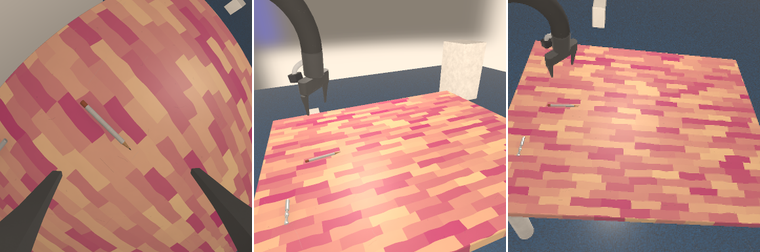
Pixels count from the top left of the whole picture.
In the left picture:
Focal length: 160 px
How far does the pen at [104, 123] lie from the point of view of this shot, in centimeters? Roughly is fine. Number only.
27
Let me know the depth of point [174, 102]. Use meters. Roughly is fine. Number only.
0.30
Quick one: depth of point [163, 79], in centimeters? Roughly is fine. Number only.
29
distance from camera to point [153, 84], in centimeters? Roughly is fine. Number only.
29
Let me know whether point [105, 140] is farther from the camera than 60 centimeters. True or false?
False
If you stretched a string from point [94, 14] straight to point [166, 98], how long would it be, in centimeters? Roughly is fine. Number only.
23
